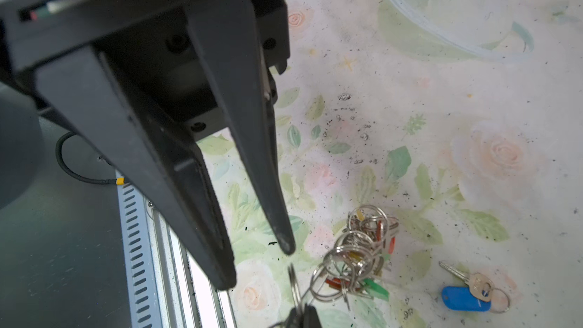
Would the gripper still be short of the blue-tagged key @ [460, 300] after advancing 20 centimetres in the direction it points?

no

The blue-tagged key @ [460, 300] sits on which side of the fingers, left or right?

right

